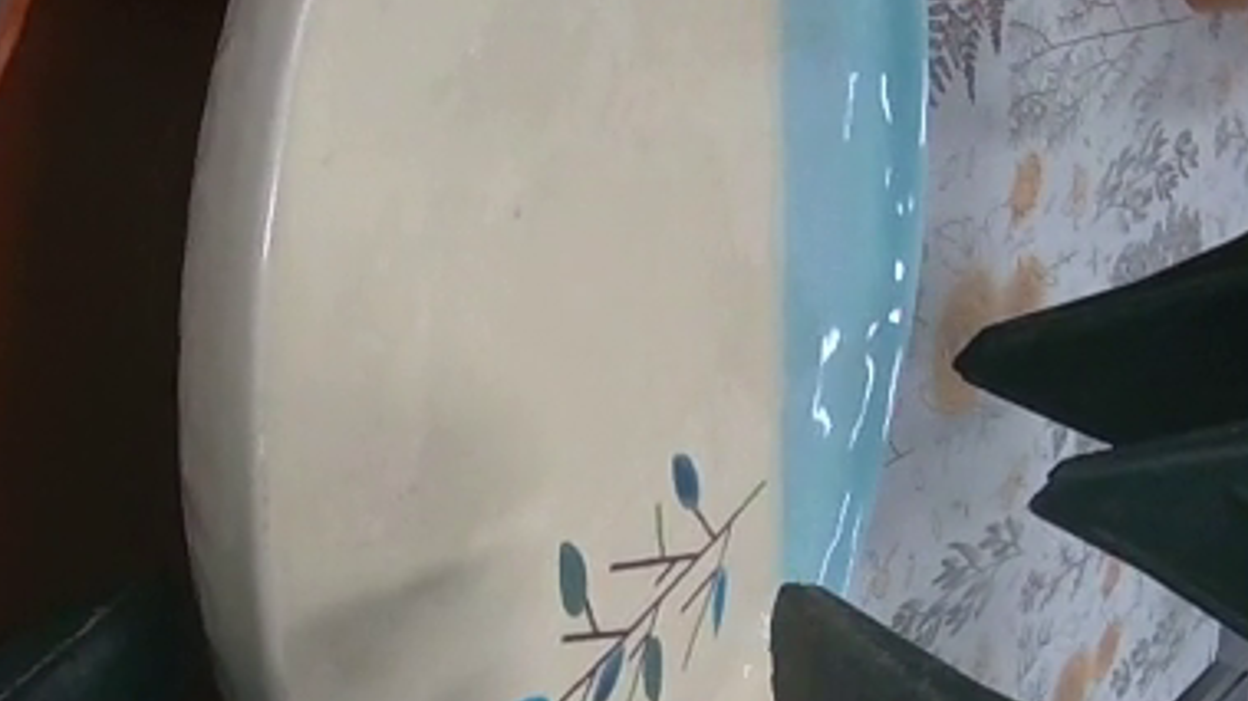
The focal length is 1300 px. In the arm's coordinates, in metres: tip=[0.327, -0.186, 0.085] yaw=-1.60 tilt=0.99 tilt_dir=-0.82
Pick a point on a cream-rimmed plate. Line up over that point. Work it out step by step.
Cream-rimmed plate: at (554, 245)
Spot straight below the gripper: (446, 601)
Gap right in the picture ≈ 0.026 m
Gap up in the picture ≈ 0.040 m
Picture right, in the arm's axes = (cos(yaw), sin(yaw)) = (cos(-1.60), sin(-1.60)) = (-0.029, -1.000)
Picture up, in the arm's axes = (-sin(yaw), cos(yaw)) = (1.000, -0.029)
Move = gap right * picture right + gap up * picture up = 0.026 * (-0.029, -1.000) + 0.040 * (1.000, -0.029) = (0.039, -0.027) m
Goal = tip + move = (0.327, -0.186) + (0.039, -0.027) = (0.366, -0.213) m
Length of the move = sqrt(0.039^2 + (-0.027)^2) = 0.047 m
Lined up before the move (within 0.02 m)? 0.047 >= 0.02, so no
